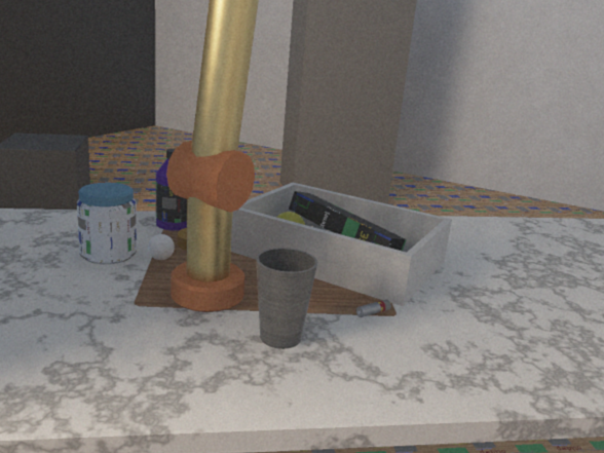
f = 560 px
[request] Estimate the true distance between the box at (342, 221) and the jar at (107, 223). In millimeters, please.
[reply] Approximately 364 millimeters.
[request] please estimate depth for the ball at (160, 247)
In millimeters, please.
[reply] About 837 millimeters from the camera.
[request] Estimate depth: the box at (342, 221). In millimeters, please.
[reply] 910 millimeters or so.
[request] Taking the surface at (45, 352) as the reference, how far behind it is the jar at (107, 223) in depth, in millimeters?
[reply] Estimated 195 millimeters.
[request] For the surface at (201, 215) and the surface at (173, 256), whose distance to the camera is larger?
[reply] The farther one is the surface at (173, 256).
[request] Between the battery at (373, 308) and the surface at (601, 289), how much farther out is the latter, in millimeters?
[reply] 156 millimeters behind.
